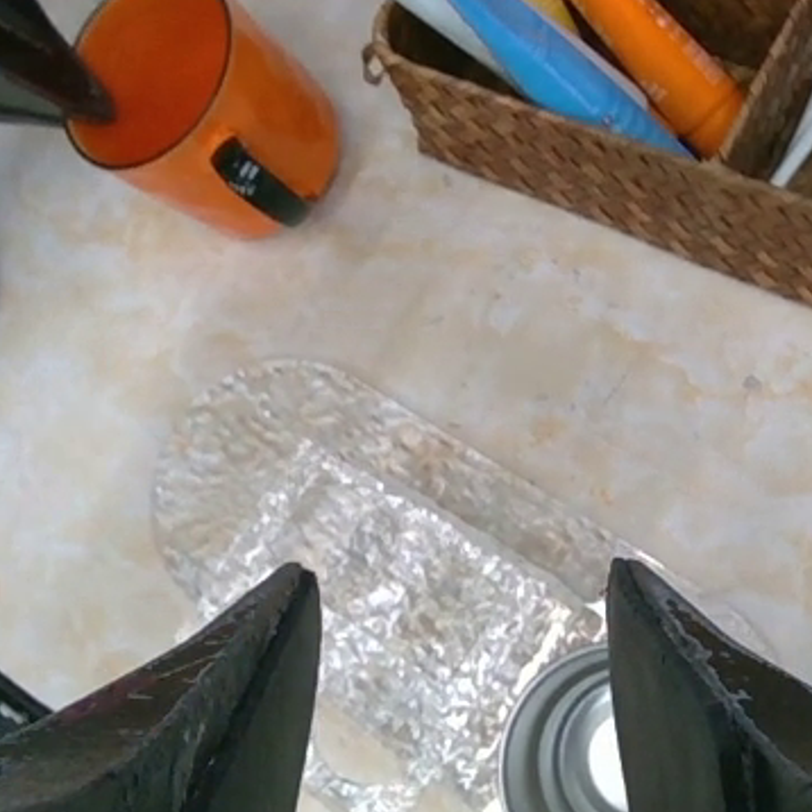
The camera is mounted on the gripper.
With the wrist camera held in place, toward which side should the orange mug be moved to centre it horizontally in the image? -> right
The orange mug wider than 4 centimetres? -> yes
